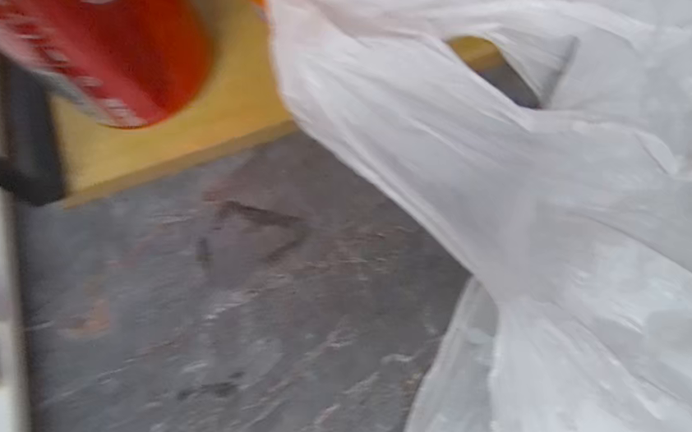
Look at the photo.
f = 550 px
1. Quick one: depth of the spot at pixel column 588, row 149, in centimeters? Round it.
23 centimeters
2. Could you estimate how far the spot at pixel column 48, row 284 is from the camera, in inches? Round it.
11 inches
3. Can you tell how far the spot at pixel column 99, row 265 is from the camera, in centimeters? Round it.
27 centimeters
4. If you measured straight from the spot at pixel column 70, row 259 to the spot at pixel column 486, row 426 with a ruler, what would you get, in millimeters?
196 millimeters
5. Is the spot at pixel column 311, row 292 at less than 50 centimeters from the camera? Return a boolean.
true
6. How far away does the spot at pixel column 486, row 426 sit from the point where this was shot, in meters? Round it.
0.22 meters
